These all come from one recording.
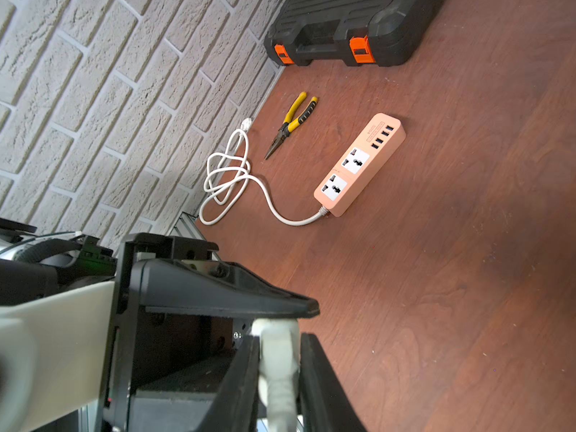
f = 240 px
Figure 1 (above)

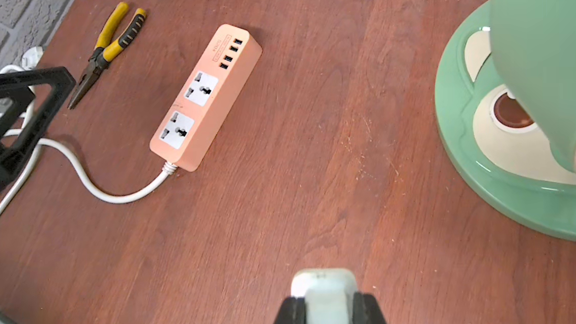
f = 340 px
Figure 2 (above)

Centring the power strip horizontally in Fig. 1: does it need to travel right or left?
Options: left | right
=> left
